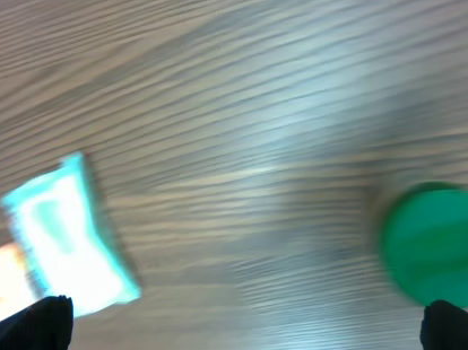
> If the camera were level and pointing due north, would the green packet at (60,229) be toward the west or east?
West.
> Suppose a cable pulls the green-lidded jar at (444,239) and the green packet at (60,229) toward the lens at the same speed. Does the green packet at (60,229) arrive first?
No.
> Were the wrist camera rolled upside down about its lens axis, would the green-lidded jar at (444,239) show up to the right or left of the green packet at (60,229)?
Left.
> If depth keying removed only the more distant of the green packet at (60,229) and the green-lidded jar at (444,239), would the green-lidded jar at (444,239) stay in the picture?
Yes.
